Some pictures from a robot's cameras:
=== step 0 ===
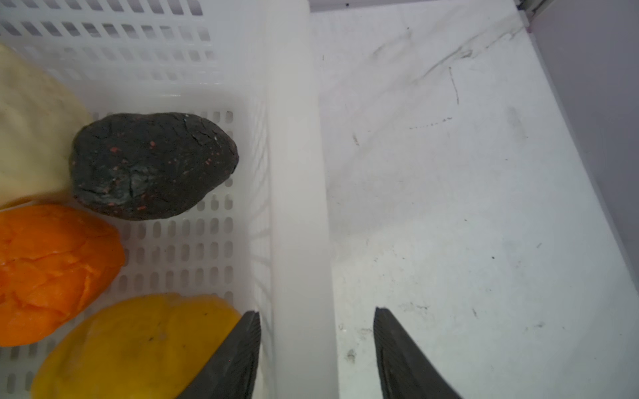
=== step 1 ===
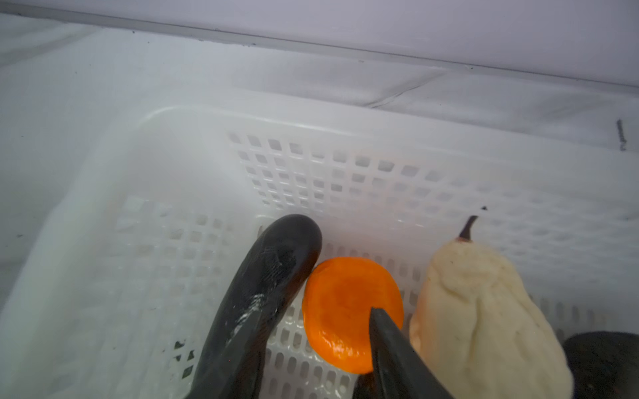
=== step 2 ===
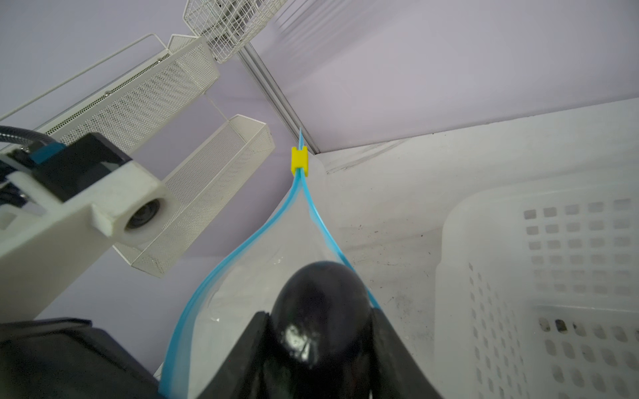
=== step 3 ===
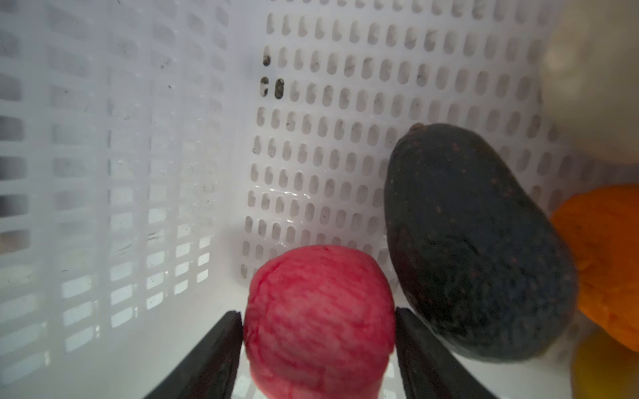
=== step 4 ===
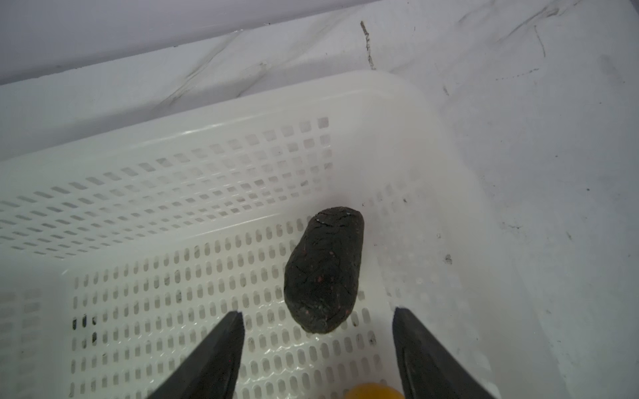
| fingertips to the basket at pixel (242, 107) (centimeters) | 10.3 |
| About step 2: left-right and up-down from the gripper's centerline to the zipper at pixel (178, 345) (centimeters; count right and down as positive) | [-6.3, 1.9] |
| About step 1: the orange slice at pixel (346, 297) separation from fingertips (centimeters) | 3.7 |
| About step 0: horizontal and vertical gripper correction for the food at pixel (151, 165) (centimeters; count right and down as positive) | [-7.4, -5.1] |
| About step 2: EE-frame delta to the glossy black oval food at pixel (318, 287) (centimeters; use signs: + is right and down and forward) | [0.2, -2.2, -0.3] |
